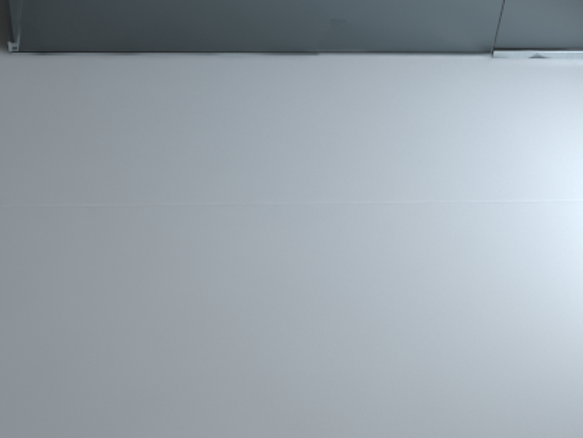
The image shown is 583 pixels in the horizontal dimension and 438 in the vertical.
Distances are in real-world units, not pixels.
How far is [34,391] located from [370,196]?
0.61 meters

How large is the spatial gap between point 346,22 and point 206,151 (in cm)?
35

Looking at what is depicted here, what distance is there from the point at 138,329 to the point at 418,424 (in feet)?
1.36

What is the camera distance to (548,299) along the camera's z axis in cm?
187

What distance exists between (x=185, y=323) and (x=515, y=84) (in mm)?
777

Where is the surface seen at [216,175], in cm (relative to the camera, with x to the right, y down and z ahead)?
(-12, -7, 201)

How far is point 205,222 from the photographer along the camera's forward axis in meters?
1.94

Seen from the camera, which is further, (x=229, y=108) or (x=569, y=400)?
(x=229, y=108)

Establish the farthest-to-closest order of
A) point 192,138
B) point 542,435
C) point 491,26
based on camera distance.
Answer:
point 491,26 → point 192,138 → point 542,435

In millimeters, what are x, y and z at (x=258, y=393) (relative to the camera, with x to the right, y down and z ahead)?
(-45, 237, 1732)

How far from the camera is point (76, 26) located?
214cm

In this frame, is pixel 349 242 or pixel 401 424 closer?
pixel 401 424

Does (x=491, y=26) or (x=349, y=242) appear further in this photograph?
(x=491, y=26)

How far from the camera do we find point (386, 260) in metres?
1.91

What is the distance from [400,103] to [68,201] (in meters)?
0.59

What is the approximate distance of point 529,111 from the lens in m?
2.15

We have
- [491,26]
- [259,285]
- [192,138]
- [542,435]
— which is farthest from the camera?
[491,26]

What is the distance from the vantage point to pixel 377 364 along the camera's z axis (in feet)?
5.82

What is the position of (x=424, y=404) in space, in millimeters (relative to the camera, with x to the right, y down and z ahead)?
(184, 255, 1734)

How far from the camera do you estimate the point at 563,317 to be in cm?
185

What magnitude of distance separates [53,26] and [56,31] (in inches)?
0.5

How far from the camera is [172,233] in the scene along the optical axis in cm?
192

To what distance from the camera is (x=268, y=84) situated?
216cm
